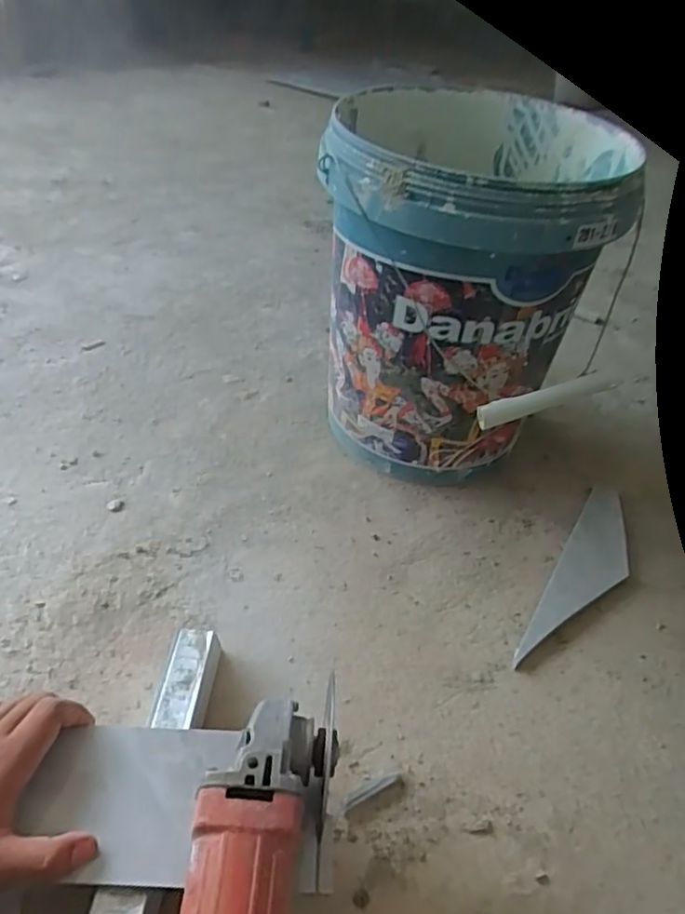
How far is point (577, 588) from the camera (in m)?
0.654
